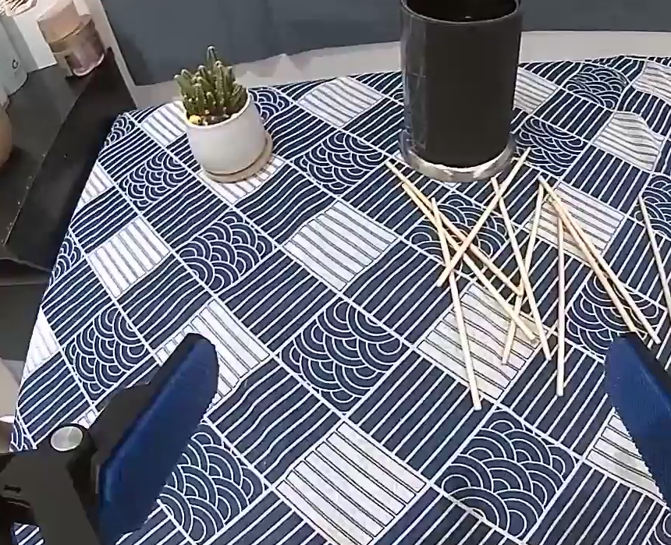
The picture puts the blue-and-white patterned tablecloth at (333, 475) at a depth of 309 mm.
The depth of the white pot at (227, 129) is 433 mm.
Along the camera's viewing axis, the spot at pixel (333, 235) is 427 mm out.
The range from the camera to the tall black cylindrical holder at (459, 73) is 349 mm.
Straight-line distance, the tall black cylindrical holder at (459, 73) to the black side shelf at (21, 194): 460 mm.
